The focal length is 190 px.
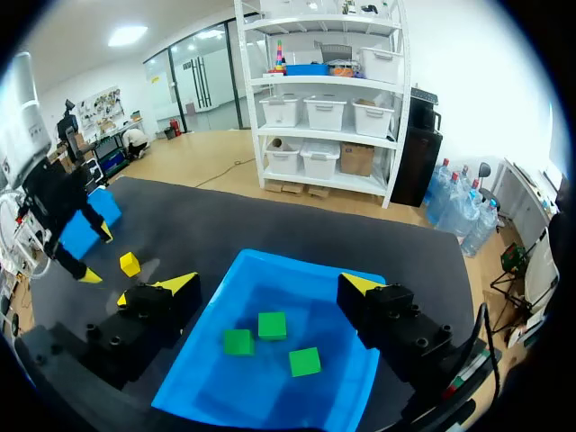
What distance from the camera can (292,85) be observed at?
147.7cm

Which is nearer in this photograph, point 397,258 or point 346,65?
point 397,258

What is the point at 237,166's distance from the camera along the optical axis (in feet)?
6.83

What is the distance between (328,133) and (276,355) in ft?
4.25

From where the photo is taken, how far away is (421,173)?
114.0 cm

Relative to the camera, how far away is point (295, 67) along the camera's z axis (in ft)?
3.41

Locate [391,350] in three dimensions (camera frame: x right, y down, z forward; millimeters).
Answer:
(44, 54, 47)

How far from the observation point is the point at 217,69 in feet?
8.48

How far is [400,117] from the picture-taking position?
93.9cm

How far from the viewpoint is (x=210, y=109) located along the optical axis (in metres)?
3.16

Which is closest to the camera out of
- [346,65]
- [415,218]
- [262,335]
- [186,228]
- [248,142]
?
[262,335]

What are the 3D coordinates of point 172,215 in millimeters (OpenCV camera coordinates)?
(-243, 13, 399)

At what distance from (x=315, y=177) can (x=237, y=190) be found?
716 mm

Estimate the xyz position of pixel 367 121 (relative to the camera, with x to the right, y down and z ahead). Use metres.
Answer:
(0.609, -0.593, 1.065)

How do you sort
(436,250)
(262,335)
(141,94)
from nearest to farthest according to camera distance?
(262,335)
(436,250)
(141,94)

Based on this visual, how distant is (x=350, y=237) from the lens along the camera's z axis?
0.31 metres

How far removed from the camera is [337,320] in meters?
0.20

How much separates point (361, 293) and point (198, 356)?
0.17 m

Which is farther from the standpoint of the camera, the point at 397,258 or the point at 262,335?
the point at 397,258

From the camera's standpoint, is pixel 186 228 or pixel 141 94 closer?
pixel 186 228

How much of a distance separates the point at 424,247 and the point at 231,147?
2.66m

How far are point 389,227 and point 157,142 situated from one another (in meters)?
4.64

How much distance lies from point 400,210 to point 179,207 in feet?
4.97
